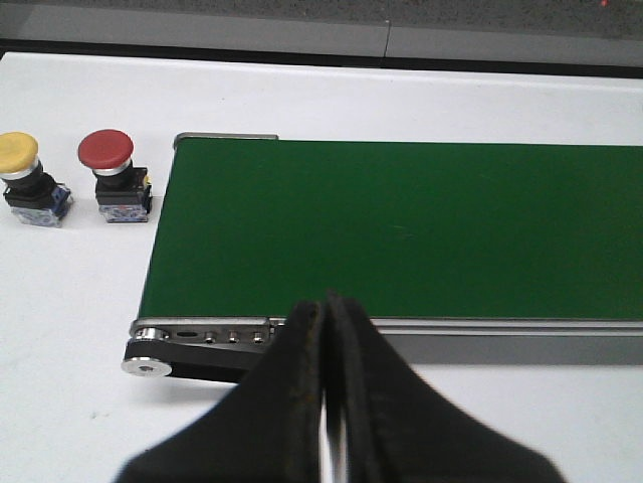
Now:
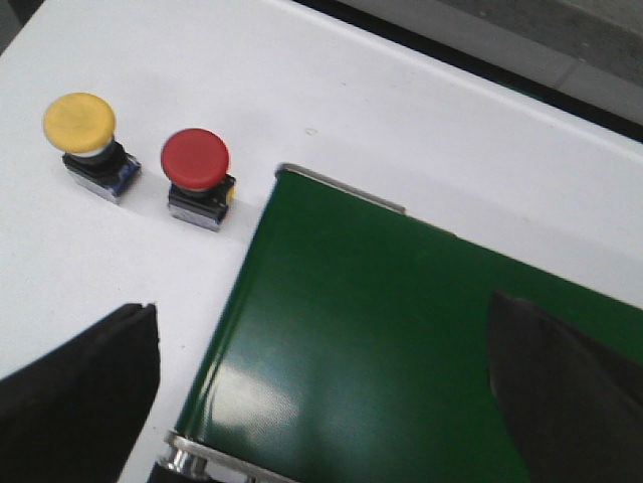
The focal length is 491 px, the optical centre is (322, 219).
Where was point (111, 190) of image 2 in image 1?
[50, 211]
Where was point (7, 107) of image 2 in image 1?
out of view
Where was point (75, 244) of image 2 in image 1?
[31, 264]
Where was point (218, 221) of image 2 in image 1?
[145, 210]
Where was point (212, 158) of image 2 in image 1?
[117, 143]
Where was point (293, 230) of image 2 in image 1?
[196, 172]
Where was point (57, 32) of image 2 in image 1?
out of view
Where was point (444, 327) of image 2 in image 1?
[331, 198]
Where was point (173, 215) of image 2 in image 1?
[108, 221]
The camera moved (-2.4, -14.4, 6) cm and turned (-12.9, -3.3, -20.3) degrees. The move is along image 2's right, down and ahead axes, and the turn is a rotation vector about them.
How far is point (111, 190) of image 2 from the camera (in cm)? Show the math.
Same point in image 1: (50, 211)
Lens distortion: small
Without the rotation = (50, 211) rotated by (12.9, 3.3, 20.3) degrees = (112, 10)
Disparity in y = 10 - 190 = -180 px
Pixels from centre = 10 - 219 = -209 px
Depth = (focal length · move down - pixels from centre · move ahead) / disparity = (491 · (-14.4) - (-209) · 6) / (-180) = (-7070.4 - (-1254)) / (-180) = -5816.4 / (-180) = 32.3 cm
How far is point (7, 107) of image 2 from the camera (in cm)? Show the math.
Same point in image 1: out of view, so can't triangulate
Depth ≈ 35.2 cm
